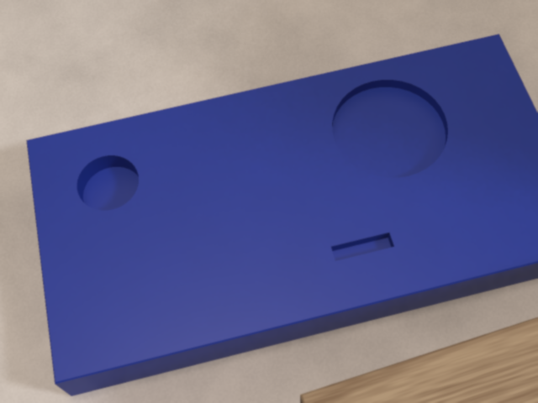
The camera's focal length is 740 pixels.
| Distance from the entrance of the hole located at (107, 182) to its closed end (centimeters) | 0.9 |
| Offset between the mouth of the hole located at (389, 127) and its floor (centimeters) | 0.5 |
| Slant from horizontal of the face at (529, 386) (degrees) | 0 |
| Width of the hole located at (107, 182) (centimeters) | 2.3 |
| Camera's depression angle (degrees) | 64 |
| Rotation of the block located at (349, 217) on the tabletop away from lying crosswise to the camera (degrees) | 14 |
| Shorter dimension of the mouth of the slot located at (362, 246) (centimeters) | 0.6 |
